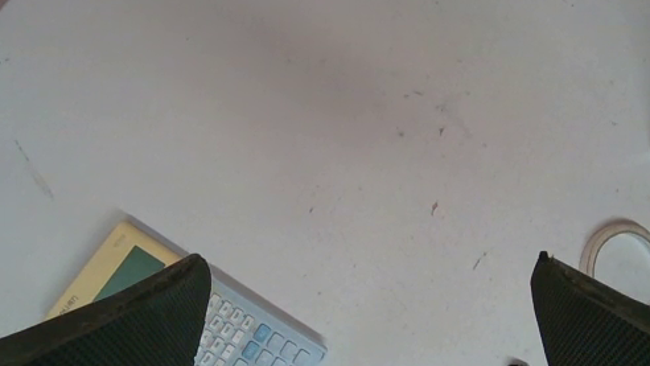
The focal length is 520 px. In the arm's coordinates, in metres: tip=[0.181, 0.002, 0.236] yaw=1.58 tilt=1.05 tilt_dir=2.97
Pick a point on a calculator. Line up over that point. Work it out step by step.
Calculator: pixel (256, 360)
Going straight down, the gripper lands at: (273, 274)
Gap right in the picture ≈ -0.011 m
Gap up in the picture ≈ -0.057 m
Picture right, in the arm's axes = (cos(yaw), sin(yaw)) = (cos(1.58), sin(1.58)) = (-0.009, 1.000)
Picture up, in the arm's axes = (-sin(yaw), cos(yaw)) = (-1.000, -0.009)
Move = gap right · picture right + gap up · picture up = -0.011 · (-0.009, 1.000) + (-0.057) · (-1.000, -0.009) = (0.057, -0.010) m
Target = tip + move = (0.181, 0.002) + (0.057, -0.010) = (0.238, -0.008) m
Distance to move = √(0.057² + (-0.010)²) = 0.058 m
Lined up already (within 0.02 m)? 0.058 ≥ 0.02, so no
